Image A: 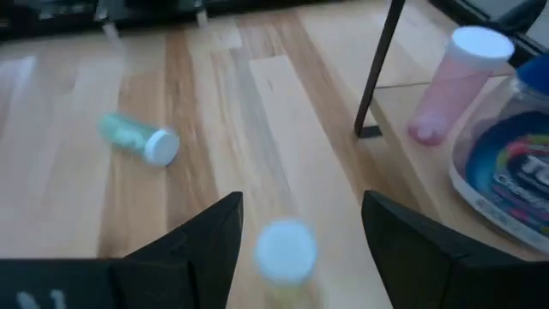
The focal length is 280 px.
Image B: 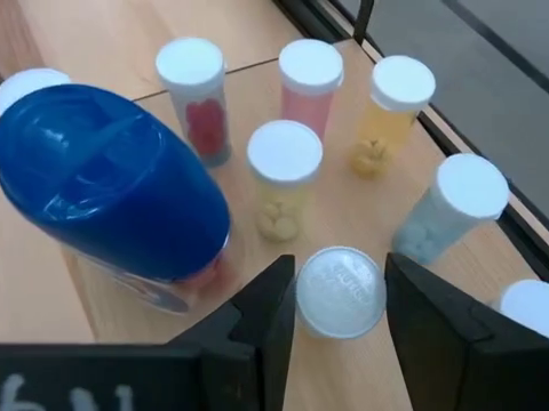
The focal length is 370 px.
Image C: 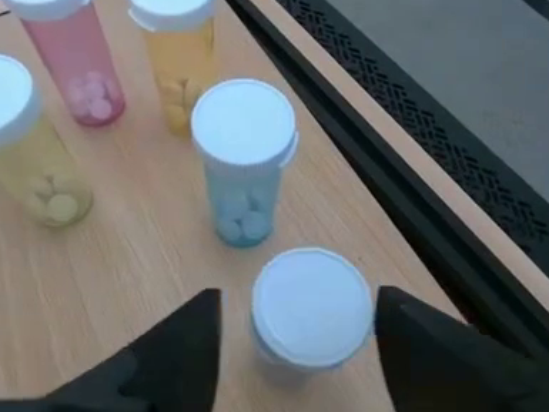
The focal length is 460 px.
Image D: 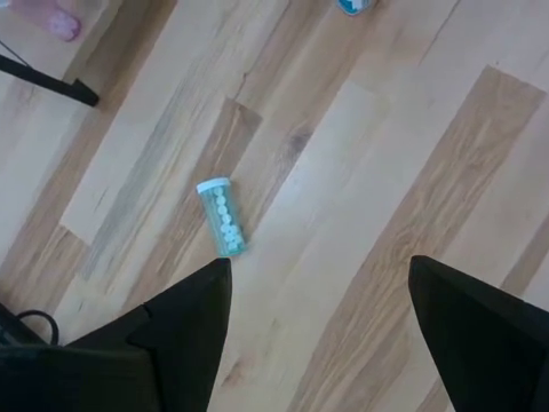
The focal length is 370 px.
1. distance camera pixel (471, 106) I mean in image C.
130.9 centimetres.
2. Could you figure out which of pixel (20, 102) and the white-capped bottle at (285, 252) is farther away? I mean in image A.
Pixel (20, 102).
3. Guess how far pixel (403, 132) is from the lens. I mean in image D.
28.4 centimetres.
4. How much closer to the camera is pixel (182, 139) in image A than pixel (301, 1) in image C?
44.2 centimetres.
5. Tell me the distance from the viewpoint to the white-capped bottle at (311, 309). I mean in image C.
9.9 centimetres.
